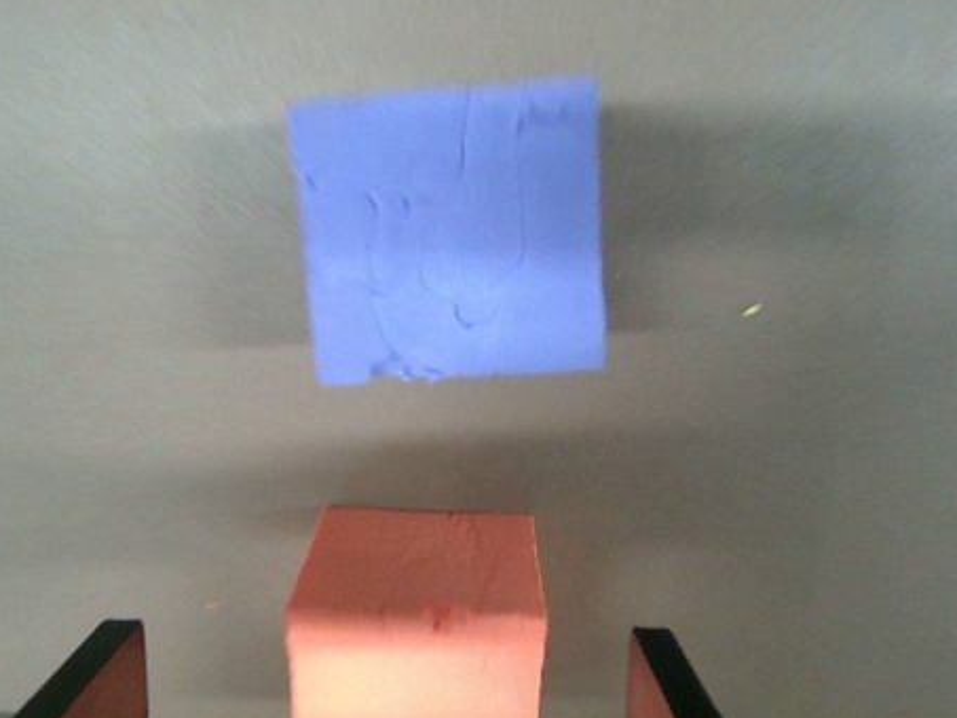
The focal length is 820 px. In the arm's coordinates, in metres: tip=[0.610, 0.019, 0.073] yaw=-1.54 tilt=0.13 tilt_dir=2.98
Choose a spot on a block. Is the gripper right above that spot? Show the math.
Block: at (417, 609)
Going straight down, the gripper lands at: (402, 577)
Gap right in the picture ≈ 0.004 m
Gap up in the picture ≈ -0.003 m
Picture right, in the arm's axes = (cos(yaw), sin(yaw)) = (cos(-1.54), sin(-1.54)) = (0.031, -1.000)
Picture up, in the arm's axes = (-sin(yaw), cos(yaw)) = (1.000, 0.031)
Move = gap right × picture right + gap up × picture up = 0.004 × (0.031, -1.000) + (-0.003) × (1.000, 0.031) = (-0.003, -0.004) m
Goal = tip + move = (0.610, 0.019) + (-0.003, -0.004) = (0.607, 0.015) m
Length of the move = √((-0.003)² + (-0.004)²) = 0.005 m
Lined up (within 0.02 m)? 0.005 < 0.02, so yes
